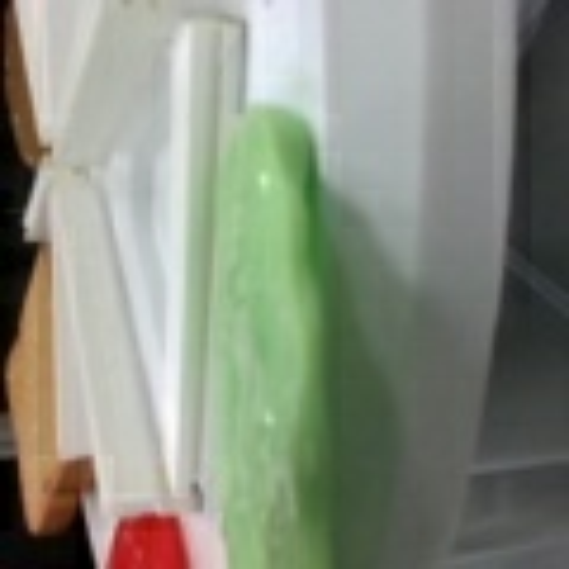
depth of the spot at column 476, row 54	2.5in.
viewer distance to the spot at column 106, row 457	5.4in.
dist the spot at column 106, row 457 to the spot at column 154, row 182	2.4in.
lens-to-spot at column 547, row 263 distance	6.1in.
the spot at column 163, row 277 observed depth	6.2in.
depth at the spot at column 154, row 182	6.3in.
